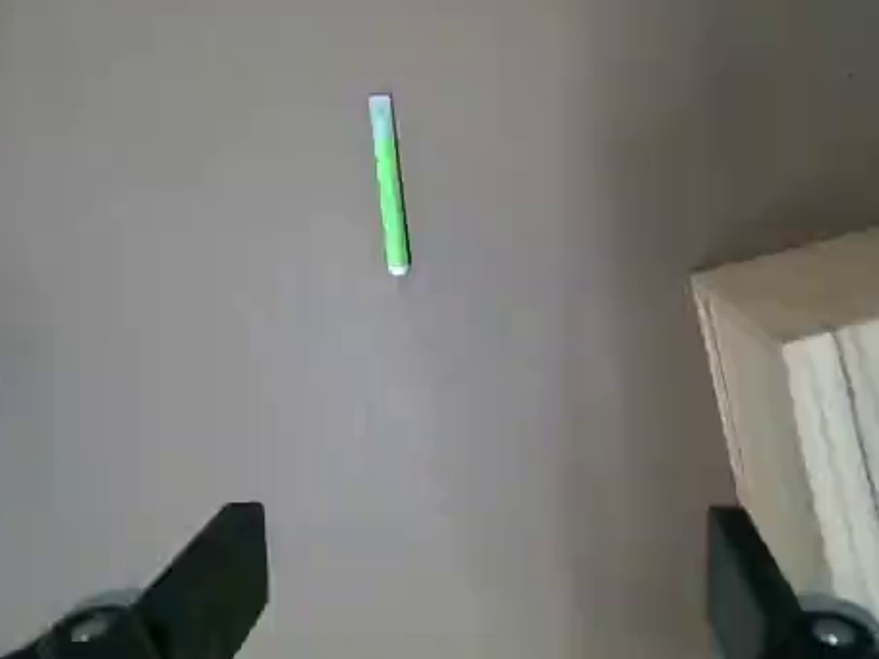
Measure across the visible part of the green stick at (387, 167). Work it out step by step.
True size ≈ 13.7 cm
Edge pixels: (380, 93), (399, 276)
Size in the image = sqrt((399 - 380)^2 + (276 - 93)^2) = 184 px
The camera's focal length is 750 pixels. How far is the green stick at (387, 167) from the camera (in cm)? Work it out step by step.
Depth = focal length * true size / size in the image = 750 * 13.7 / 184 = 55.8 cm
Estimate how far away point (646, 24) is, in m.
0.548
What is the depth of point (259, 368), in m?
0.584
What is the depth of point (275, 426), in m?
0.591
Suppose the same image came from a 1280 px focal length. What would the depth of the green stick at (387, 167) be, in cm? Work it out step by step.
Depth = focal length * true size / size in the image = 1280 * 13.7 / 184 = 95.3 cm
